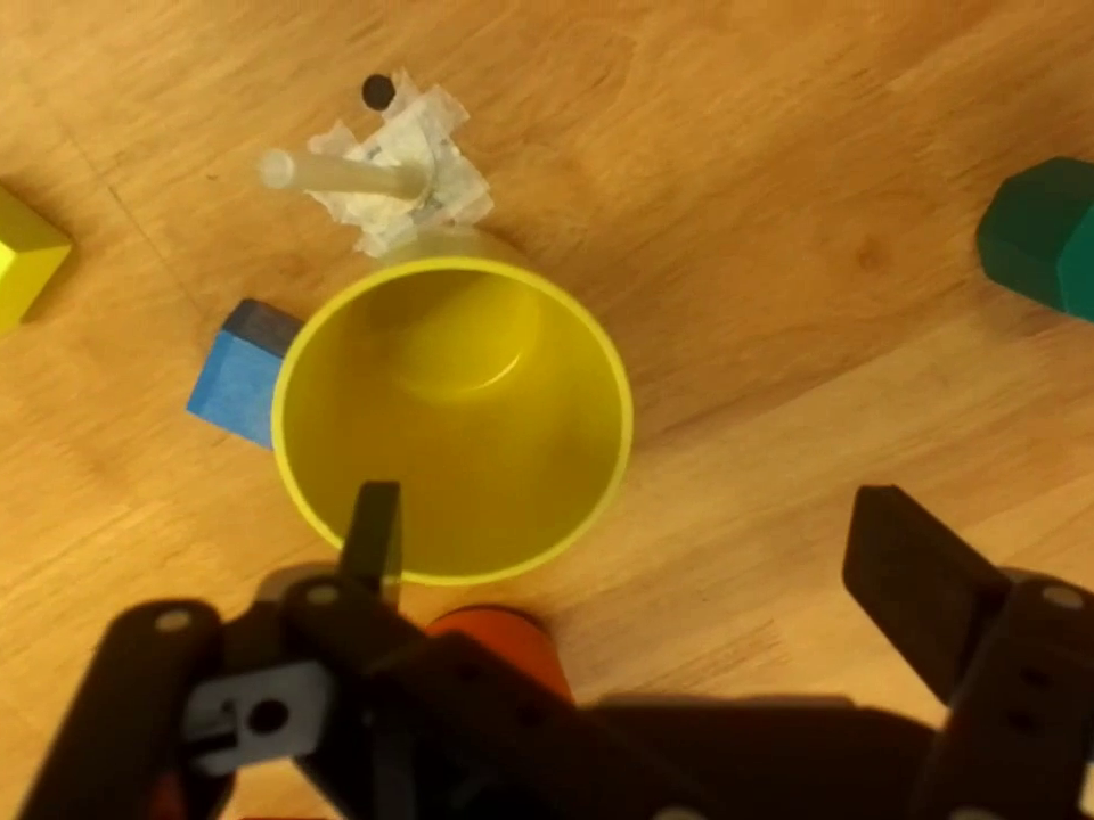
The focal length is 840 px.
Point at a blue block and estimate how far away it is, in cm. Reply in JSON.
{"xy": [230, 400], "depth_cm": 23.7}
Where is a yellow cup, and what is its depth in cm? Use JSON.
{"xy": [454, 385], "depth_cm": 26.3}
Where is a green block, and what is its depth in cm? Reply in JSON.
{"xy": [1086, 223], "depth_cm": 20.9}
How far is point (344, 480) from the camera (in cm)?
20.9
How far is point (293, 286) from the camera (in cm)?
25.3
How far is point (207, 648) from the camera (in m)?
0.10
